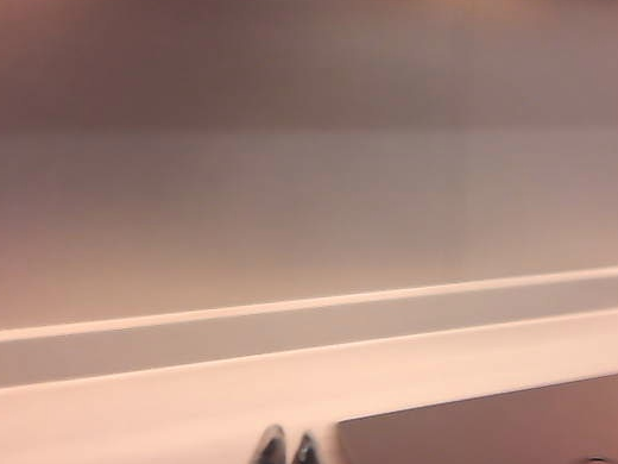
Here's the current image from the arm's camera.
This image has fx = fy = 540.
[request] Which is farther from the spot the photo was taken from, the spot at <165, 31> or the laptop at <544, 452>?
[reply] spot at <165, 31>
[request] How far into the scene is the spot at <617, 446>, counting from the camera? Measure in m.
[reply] 0.379
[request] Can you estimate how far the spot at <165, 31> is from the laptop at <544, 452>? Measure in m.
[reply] 0.453
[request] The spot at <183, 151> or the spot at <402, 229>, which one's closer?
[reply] spot at <183, 151>
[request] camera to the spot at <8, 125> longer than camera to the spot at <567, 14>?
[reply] no
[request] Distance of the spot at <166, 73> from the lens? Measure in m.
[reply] 0.490
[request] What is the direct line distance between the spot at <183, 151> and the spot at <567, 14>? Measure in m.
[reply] 0.432
